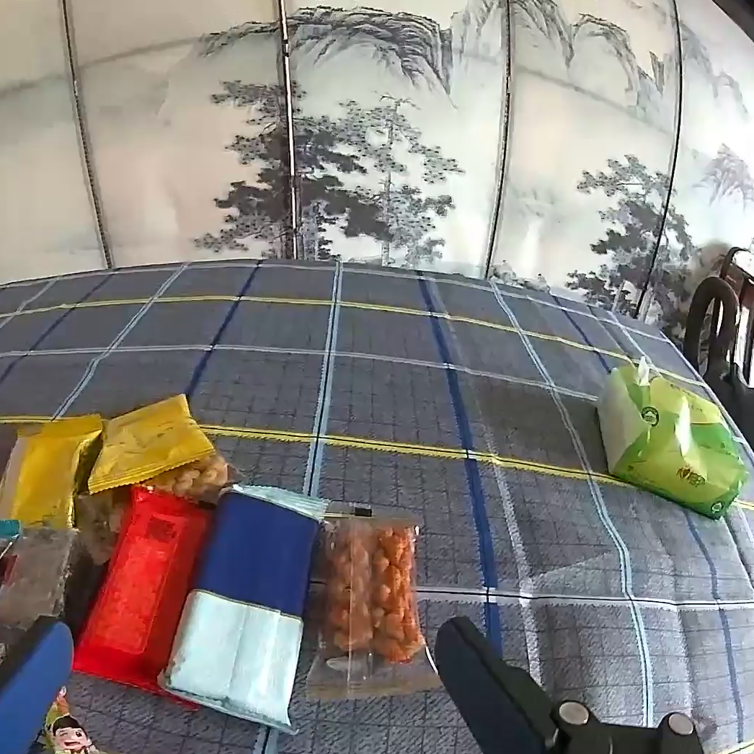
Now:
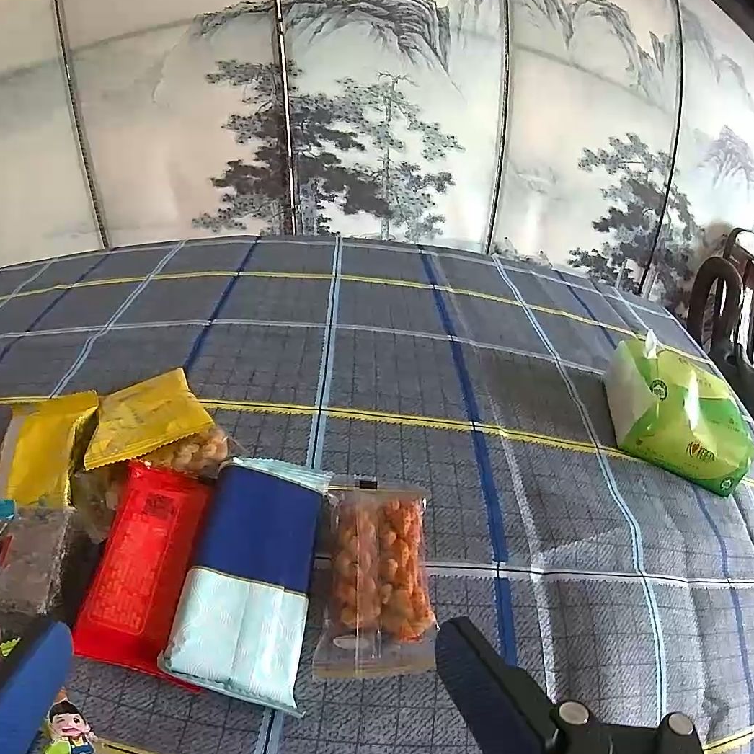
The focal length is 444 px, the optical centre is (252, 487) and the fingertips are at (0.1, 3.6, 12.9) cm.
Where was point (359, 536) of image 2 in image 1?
[353, 562]
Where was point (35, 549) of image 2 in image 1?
[39, 568]
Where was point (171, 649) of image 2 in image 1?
[171, 668]
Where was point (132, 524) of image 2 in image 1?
[135, 547]
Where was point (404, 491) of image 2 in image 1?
[397, 519]
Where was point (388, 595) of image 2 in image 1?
[380, 619]
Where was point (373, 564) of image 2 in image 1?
[366, 589]
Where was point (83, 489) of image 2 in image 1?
[87, 510]
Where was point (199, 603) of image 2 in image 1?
[198, 624]
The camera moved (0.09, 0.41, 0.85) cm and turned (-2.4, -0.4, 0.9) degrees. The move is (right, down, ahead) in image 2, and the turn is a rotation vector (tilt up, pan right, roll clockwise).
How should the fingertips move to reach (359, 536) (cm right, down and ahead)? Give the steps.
Match in image 1: (353, 562)
Lens distortion: small
Without the rotation = (353, 562) rotated by (2.4, 0.4, -0.9) degrees = (357, 541)
Shift in y = 541 - 536 = 5 px, too small to triangulate
Depth by eye ≈ 20.0 cm
Right of the camera = (x - centre x) × depth / focal length = (359 - 252) × 20.0 / 444 = 4.8 cm
Down from the camera = (y - centre y) × depth / focal length = (536 - 487) × 20.0 / 444 = 2.2 cm
From the fingertips = (right, down, depth) - fingertips = (4.8, 2.2, 20.0) - (0.1, 3.6, 12.9) = (4.7, -1.4, 7.1) cm
Would the fingertips close on that exact spot? no
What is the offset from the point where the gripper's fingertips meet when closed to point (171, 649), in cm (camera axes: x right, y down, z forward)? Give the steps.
Match in image 1: (171, 668)
Lens distortion: small
Without the rotation = (171, 668) rotated by (2.4, 0.4, -0.9) degrees = (178, 648)
Shift in x = 178 - 171 = 7 px, too small to triangulate
Depth by eye ≈ 16.2 cm
Right of the camera ≈ -3.2 cm
Down from the camera ≈ 6.3 cm
From the fingertips = (right, down, depth) - fingertips = (-3.2, 6.3, 16.2) - (0.1, 3.6, 12.9) = (-3.3, 2.7, 3.3) cm
Would the fingertips close on that exact spot? no
